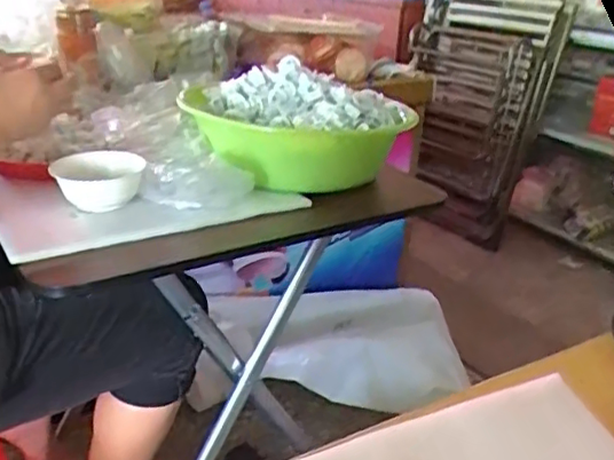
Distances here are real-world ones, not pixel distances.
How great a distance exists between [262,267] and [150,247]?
73.5 centimetres

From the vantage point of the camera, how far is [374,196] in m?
0.996

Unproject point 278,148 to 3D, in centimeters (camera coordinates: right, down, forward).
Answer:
(-3.6, -10.5, 83.7)

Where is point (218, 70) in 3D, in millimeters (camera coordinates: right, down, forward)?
(-194, -349, 1425)

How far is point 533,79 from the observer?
229.0 centimetres

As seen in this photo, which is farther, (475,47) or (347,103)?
(475,47)

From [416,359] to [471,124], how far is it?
4.127 feet

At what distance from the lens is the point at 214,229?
0.816 m

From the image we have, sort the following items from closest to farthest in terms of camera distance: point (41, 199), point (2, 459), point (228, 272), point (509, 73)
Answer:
point (41, 199)
point (2, 459)
point (228, 272)
point (509, 73)

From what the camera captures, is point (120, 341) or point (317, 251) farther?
point (317, 251)

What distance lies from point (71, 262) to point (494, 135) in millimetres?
1961

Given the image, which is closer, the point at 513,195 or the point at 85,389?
the point at 85,389

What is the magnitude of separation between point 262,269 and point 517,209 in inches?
49.99

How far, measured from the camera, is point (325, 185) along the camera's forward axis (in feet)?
3.008

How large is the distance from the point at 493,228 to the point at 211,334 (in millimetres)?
1685

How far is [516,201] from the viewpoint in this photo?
2.430 meters

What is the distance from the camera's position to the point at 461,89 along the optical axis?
2.744 m

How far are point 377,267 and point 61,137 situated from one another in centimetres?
101.4

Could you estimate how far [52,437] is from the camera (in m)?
1.220

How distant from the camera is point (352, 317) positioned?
1632 millimetres

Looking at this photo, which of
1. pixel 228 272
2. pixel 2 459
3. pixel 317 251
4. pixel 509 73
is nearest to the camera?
pixel 317 251

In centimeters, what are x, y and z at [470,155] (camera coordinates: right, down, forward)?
(64.0, -29.4, 255.9)

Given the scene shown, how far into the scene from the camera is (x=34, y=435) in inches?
47.43
